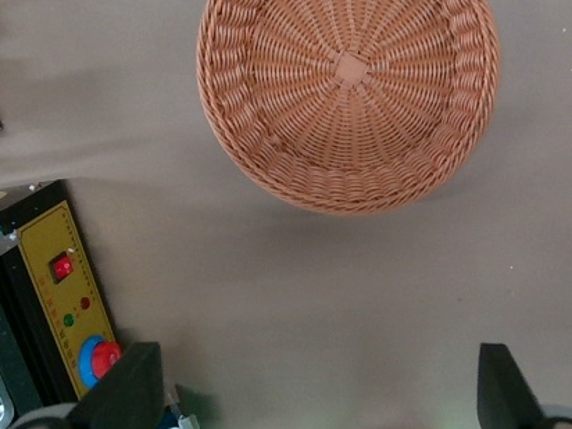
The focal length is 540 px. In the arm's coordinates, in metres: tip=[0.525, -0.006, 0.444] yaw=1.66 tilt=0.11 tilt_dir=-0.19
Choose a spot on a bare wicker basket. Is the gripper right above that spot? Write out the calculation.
Bare wicker basket: pixel (349, 63)
Spot straight below the gripper: (362, 122)
Offset right in the picture ≈ -0.013 m
Offset up in the picture ≈ 0.061 m
Picture right, in the arm's axes = (cos(yaw), sin(yaw)) = (cos(1.66), sin(1.66)) = (-0.089, 0.996)
Picture up, in the arm's axes = (-sin(yaw), cos(yaw)) = (-0.996, -0.089)
Move = offset right × picture right + offset up × picture up = -0.013 × (-0.089, 0.996) + 0.061 × (-0.996, -0.089) = (-0.060, -0.018) m
Goal = tip + move = (0.525, -0.006) + (-0.060, -0.018) = (0.465, -0.024) m
Length of the move = √((-0.060)² + (-0.018)²) = 0.063 m
Lined up (within 0.02 m)? 0.063 ≥ 0.02, so no
